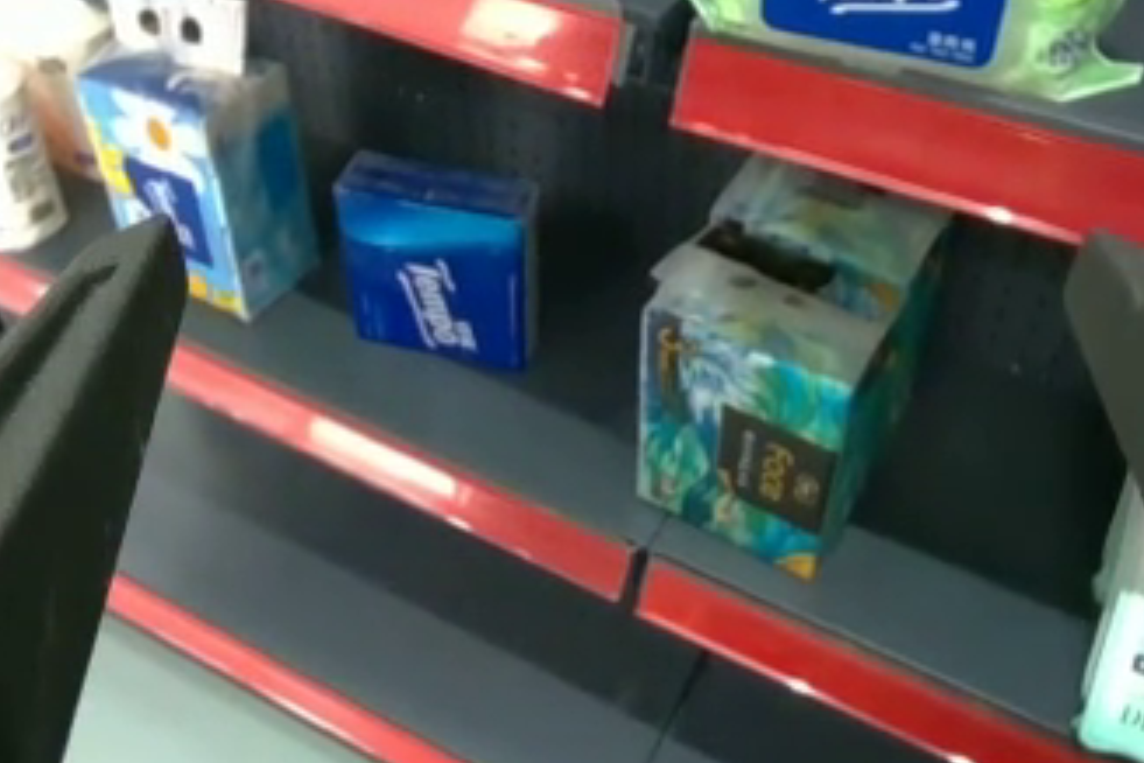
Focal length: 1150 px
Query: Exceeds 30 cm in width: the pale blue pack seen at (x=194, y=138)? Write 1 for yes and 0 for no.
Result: 0
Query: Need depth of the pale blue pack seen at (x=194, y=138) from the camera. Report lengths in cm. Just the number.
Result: 85.7
